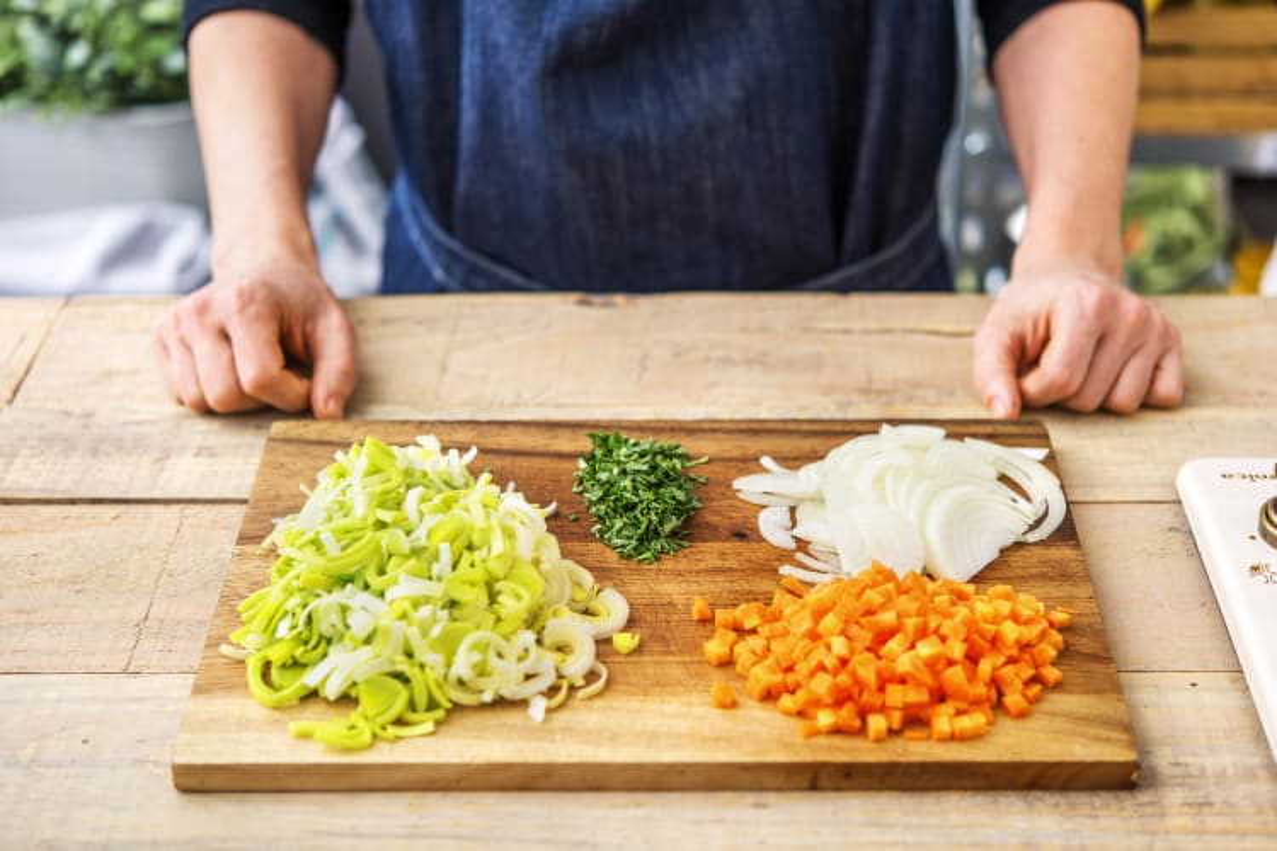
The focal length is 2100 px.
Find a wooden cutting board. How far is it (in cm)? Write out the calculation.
Location: (669, 652)
Opposite edges: (206, 645), (1112, 666)
Size in the image = sqrt((1112 - 206)^2 + (666 - 645)^2) = 906 px
True size ≈ 38.5 cm
Depth = focal length * true size / size in the image = 2100 * 38.5 / 906 = 89.2 cm
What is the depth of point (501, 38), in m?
1.189
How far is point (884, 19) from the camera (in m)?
1.220
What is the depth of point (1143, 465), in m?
1.065
